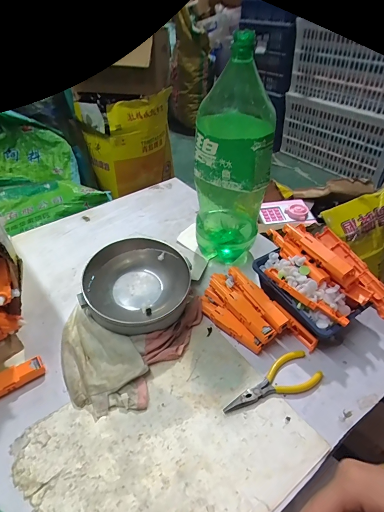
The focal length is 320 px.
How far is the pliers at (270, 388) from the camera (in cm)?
38.8
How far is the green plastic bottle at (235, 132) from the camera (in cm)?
47.9
